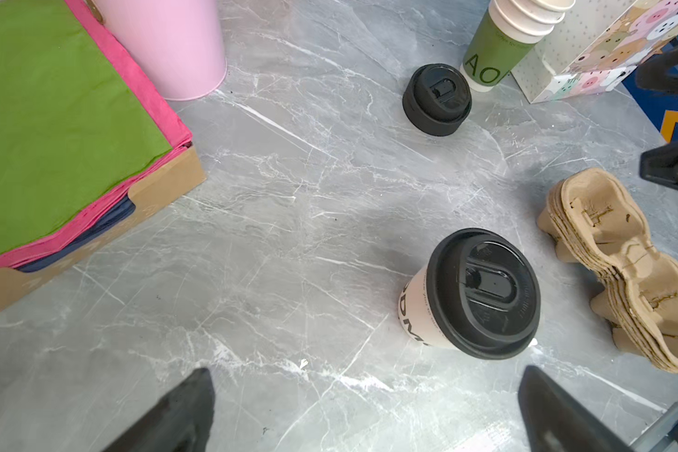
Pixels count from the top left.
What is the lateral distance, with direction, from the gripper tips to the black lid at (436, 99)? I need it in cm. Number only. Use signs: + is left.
-9.1
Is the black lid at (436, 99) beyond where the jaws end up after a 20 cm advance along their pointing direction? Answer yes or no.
yes
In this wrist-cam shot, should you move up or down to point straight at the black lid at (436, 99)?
up
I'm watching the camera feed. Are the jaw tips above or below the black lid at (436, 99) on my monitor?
below
